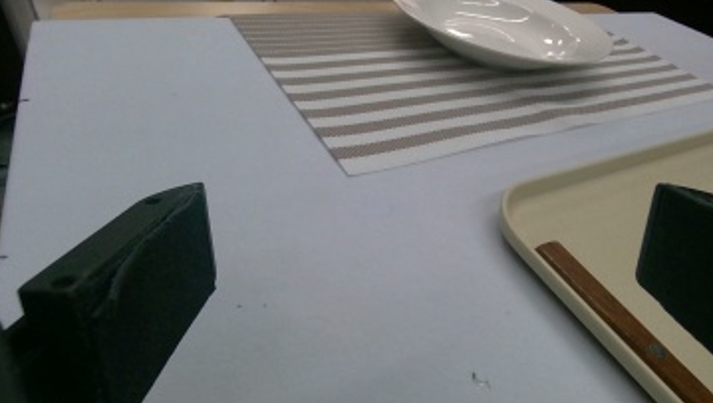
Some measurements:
How far back from the lens is the point at [572, 60]? Tell me briefly.
It's 0.341 meters away.
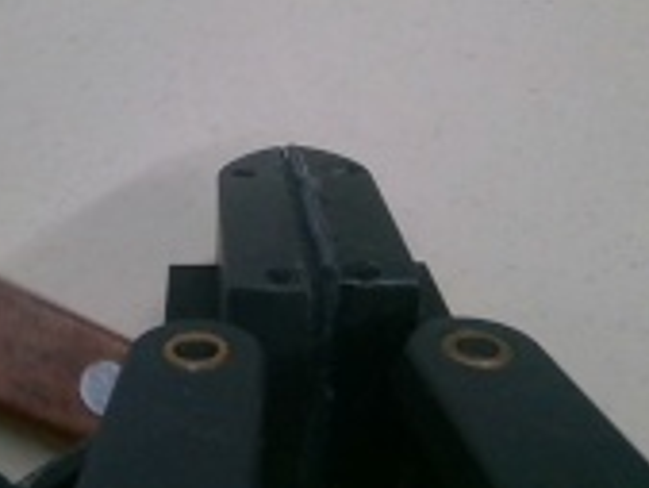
How far back from the lens is the point at [435, 424]? Tell me briefly.
It's 0.068 meters away.
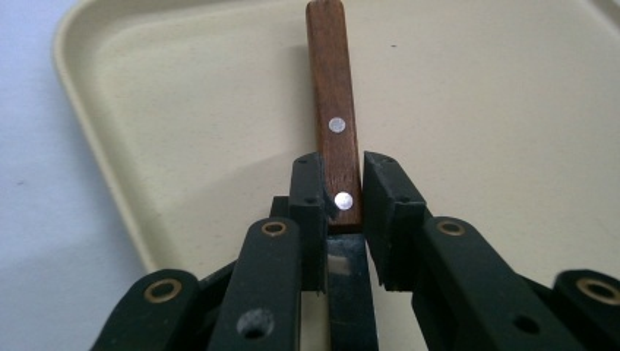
How far back from the lens is the point at [56, 44]? Tell me briefly.
It's 0.101 meters away.
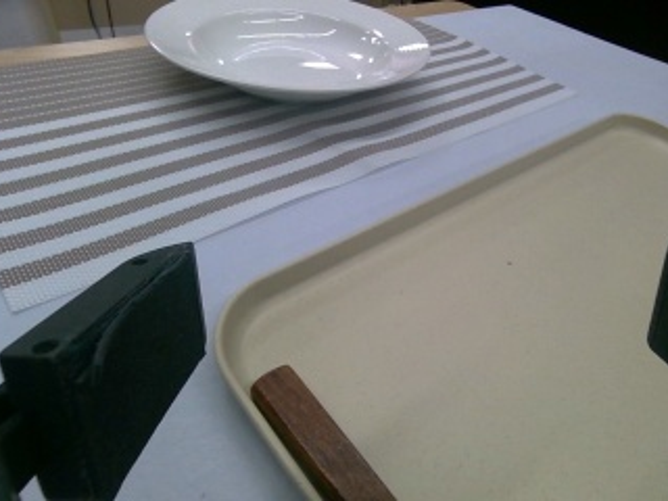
How far back from the lens is the point at [355, 282]? Tell me briefly.
It's 0.207 meters away.
